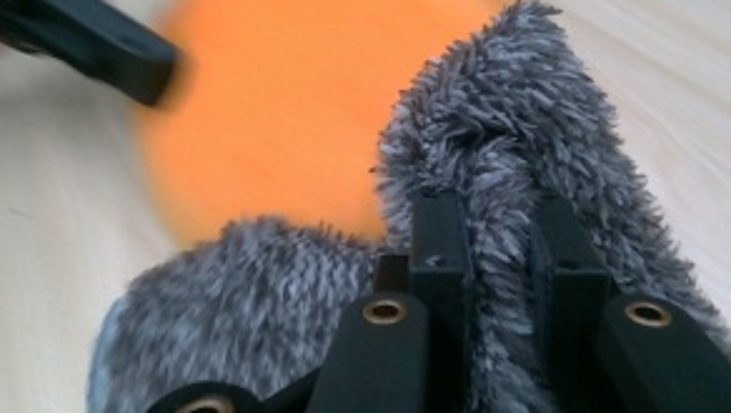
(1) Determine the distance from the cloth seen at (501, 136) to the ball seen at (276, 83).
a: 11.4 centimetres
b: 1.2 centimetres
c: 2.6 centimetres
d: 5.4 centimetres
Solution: d
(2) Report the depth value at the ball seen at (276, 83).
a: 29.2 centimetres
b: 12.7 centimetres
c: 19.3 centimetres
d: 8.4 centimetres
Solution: b
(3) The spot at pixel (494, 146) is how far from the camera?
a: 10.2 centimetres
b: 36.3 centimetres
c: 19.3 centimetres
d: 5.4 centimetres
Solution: a
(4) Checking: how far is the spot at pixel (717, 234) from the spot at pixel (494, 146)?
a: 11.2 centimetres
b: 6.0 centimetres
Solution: a
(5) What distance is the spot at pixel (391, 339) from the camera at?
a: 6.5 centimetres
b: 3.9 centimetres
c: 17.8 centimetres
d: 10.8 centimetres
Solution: a
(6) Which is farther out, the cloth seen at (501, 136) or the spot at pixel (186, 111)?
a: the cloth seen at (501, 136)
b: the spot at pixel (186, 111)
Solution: b
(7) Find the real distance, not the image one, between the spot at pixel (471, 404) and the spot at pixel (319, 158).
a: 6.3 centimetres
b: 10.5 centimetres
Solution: a
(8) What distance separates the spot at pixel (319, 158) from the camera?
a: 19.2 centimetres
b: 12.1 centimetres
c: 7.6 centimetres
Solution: b
